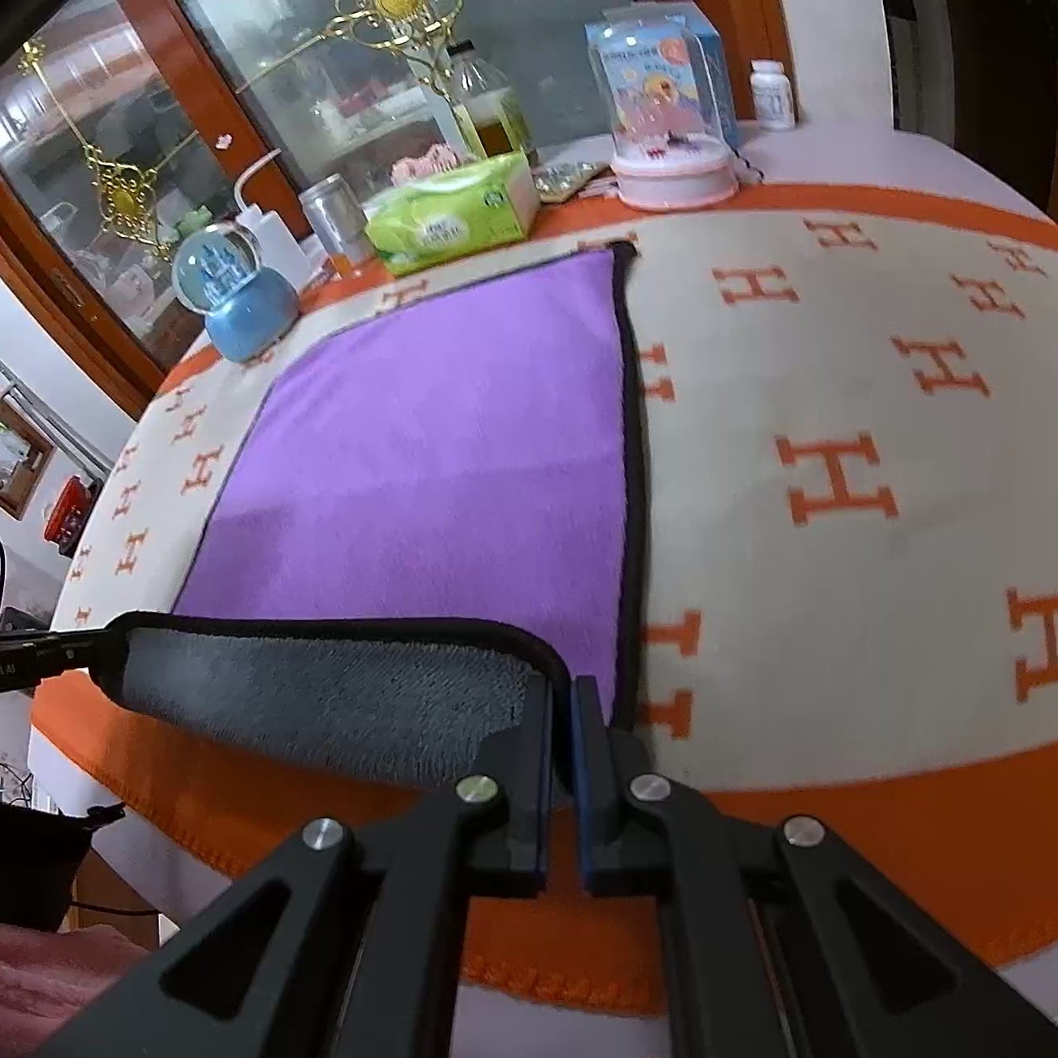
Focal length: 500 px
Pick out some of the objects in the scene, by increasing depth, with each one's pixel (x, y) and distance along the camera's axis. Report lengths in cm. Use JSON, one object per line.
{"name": "green tissue pack", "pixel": [428, 221], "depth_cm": 32.7}
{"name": "blue snow globe", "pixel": [220, 274], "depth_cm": 34.1}
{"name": "white pump bottle", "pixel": [281, 253], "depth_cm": 45.4}

